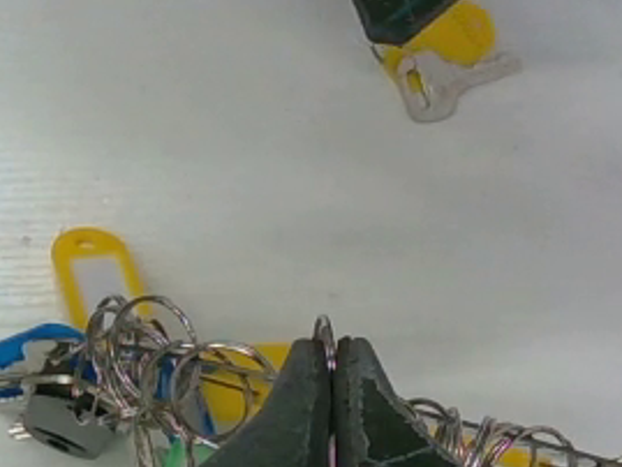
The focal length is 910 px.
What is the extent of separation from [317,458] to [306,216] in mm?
201

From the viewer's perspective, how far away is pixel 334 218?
29.4cm

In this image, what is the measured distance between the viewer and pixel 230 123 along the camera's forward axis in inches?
11.58

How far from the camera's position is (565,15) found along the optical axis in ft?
1.138

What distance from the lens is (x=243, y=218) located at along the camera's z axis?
0.937 ft

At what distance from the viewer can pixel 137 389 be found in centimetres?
23.1

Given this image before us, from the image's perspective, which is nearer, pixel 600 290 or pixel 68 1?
pixel 68 1

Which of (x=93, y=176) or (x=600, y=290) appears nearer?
(x=93, y=176)

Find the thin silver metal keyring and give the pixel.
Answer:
(327,329)

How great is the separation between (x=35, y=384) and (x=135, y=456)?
3.7 centimetres

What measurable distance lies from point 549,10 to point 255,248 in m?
0.154

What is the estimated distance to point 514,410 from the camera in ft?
0.957

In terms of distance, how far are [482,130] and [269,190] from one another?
0.272ft

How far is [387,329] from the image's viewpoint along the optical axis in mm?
288

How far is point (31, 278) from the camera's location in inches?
10.34

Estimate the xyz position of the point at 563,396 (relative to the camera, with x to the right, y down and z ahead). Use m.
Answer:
(0.085, 0.055, 0.298)

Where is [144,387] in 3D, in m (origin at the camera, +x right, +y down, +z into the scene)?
(-0.042, 0.039, 0.227)

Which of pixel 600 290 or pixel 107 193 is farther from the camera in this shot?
pixel 600 290
